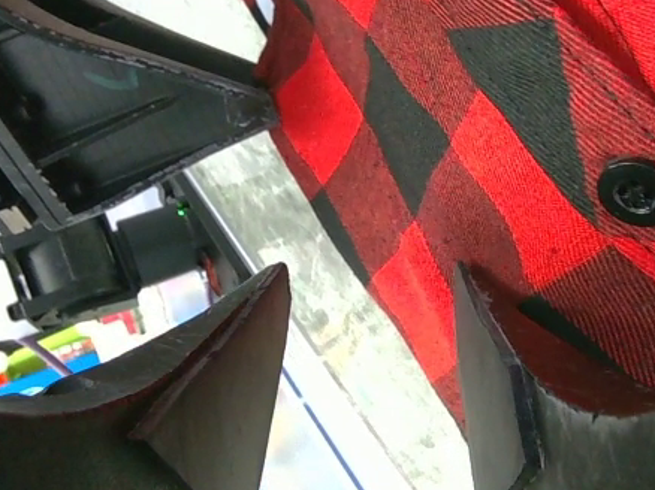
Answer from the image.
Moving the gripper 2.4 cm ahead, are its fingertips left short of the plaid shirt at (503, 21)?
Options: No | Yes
No
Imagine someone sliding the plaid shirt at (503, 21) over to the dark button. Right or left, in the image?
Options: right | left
right
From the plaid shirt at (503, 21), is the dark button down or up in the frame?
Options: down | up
down
